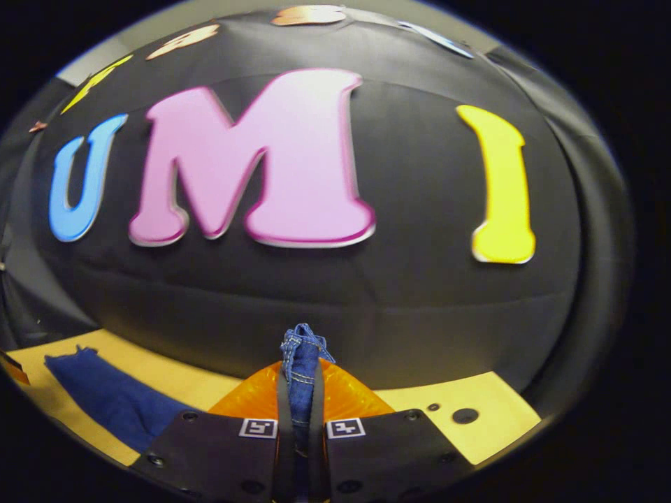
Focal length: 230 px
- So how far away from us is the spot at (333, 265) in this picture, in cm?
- It's roughly 33.6 centimetres from the lens.
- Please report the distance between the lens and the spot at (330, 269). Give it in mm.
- Roughly 338 millimetres from the viewpoint.
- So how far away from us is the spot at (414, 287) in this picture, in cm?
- The depth is 34.5 centimetres.
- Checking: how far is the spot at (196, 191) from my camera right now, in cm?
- The depth is 28.9 centimetres.
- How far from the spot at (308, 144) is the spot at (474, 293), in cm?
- The distance is about 38.8 centimetres.
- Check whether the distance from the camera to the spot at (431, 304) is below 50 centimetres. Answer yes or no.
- yes
